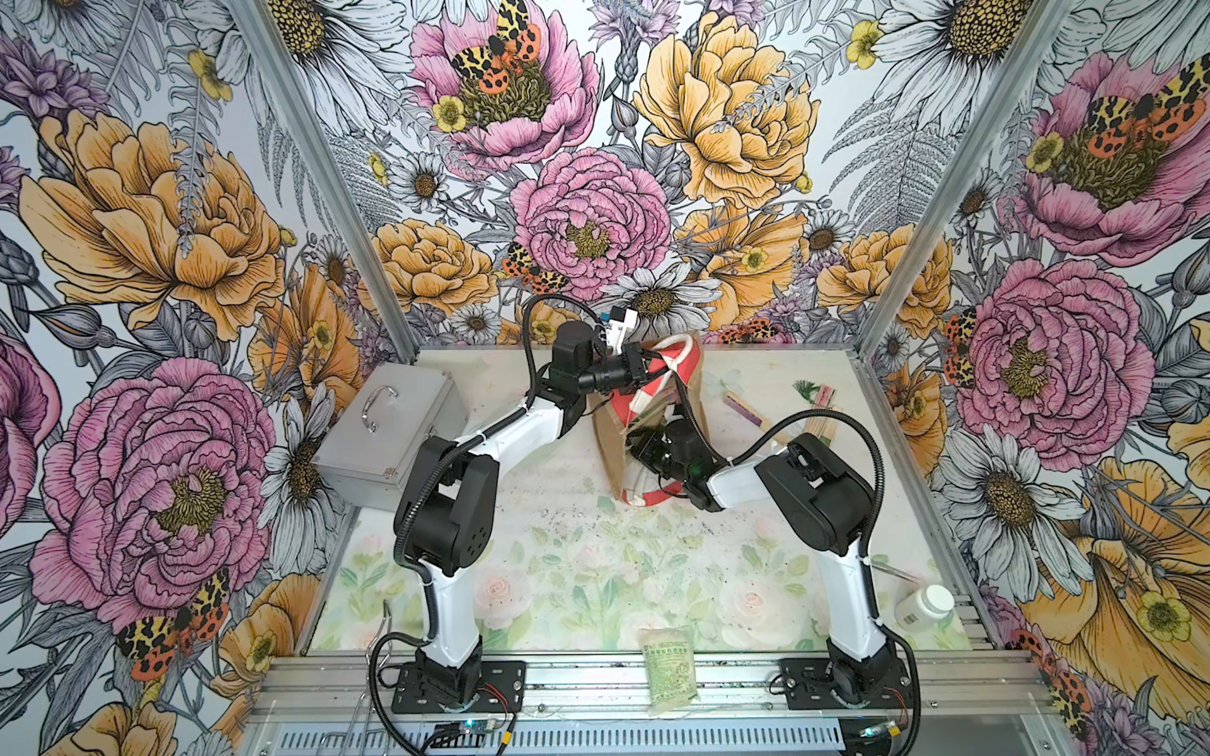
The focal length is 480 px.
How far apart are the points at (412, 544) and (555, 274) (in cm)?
72.9
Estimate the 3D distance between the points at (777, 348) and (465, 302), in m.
0.811
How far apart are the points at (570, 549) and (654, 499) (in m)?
0.189
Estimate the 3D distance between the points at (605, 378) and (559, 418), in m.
0.123
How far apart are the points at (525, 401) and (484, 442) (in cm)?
11.1
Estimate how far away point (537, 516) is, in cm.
94.6
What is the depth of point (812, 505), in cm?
56.3
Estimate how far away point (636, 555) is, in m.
0.891
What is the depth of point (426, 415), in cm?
90.7
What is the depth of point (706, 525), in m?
0.927
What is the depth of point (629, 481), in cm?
98.1
